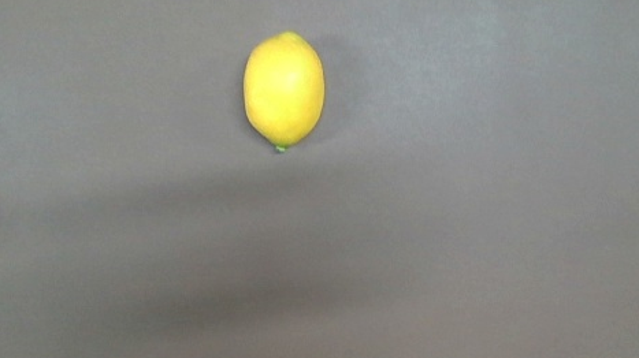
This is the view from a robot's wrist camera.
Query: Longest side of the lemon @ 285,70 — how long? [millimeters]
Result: 89 mm.
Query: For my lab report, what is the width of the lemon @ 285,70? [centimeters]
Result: 6.2 cm.
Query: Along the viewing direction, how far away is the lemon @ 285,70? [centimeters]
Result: 39.4 cm.
